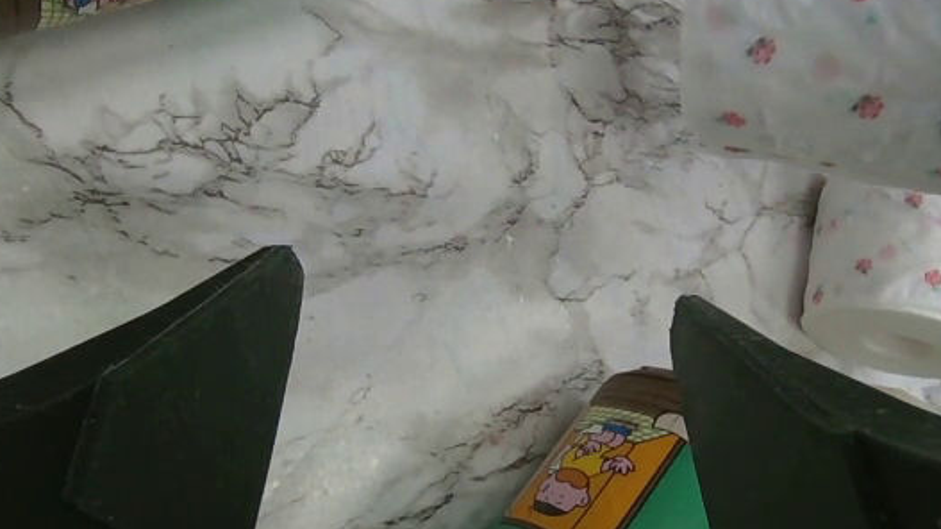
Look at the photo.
Q1. To nudge the white roll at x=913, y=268 with the gripper, which way should the gripper head, right or left, from the camera's view?
A1. right

Q2. If the gripper moved sideways into the white roll, which side of the gripper, left or right, would trail behind the contact, as the camera sees it?
A2. left

